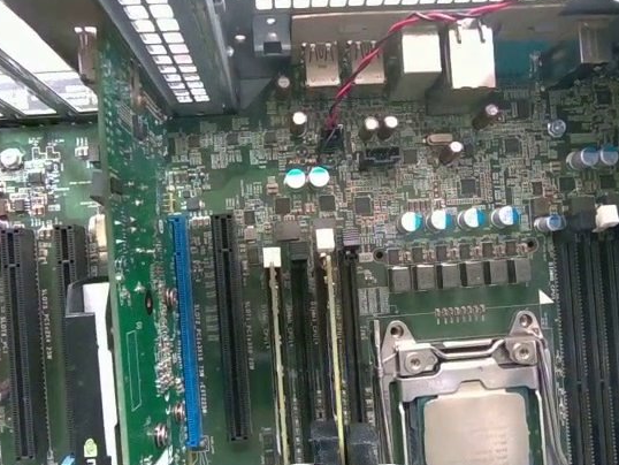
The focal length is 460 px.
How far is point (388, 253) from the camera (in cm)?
19.1
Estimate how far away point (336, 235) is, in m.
0.188
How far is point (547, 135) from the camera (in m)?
0.197
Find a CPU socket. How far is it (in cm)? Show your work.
Position in the image: (475, 422)
Edges: (379, 420), (557, 407)
Size in pixels = sqrt((557 - 379)^2 + (420 - 407)^2) = 178 px
True size: about 7.7 cm
Distance = focal length * true size / size in pixels = 460 * 7.7 / 178 = 19.9 cm
